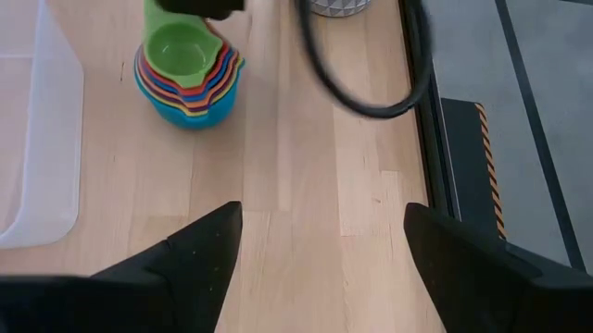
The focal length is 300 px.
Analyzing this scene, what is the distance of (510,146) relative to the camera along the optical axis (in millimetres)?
1399

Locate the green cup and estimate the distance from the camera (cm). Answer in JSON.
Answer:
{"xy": [182, 48], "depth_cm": 24.4}

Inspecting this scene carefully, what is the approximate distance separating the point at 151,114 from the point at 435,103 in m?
0.302

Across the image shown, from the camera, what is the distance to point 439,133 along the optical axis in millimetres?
330

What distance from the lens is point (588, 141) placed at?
4.914 ft

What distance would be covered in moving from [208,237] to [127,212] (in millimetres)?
222

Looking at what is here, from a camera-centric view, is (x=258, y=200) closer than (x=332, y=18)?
Yes

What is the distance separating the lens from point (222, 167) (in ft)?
0.940

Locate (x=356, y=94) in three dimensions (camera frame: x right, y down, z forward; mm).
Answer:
(69, -80, 340)

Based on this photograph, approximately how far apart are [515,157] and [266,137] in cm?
151.4

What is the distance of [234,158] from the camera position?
0.292 metres

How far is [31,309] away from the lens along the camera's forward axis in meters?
0.035

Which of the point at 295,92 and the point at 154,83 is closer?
the point at 154,83

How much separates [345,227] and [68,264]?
235 millimetres

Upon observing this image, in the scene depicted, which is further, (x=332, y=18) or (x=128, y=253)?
(x=332, y=18)

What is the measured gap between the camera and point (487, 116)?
142.6 cm

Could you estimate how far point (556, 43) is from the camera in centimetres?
166.4

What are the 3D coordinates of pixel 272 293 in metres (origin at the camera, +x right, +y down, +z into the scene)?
(-0.019, 0.111, 0.257)
